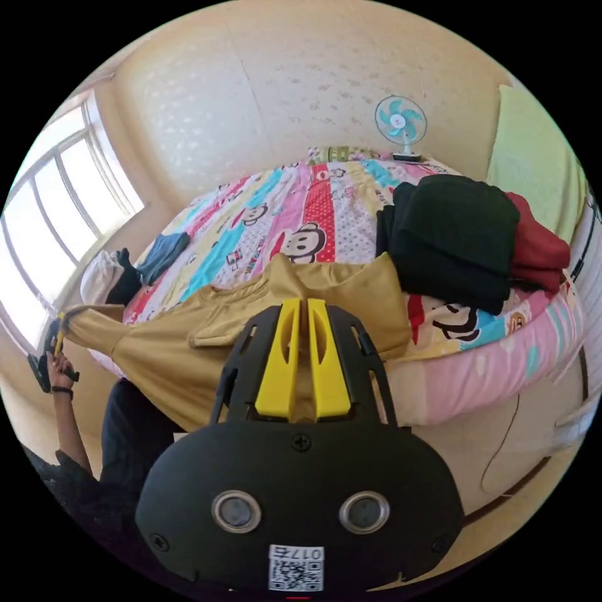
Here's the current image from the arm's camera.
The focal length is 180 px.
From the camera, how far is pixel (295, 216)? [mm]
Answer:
545 millimetres
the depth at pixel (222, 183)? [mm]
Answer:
1264 millimetres
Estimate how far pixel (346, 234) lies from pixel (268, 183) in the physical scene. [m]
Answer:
0.826 metres
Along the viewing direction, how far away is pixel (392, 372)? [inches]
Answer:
8.0 inches
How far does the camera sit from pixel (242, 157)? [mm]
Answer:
1074 millimetres
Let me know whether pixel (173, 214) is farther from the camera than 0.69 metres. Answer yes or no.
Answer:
Yes
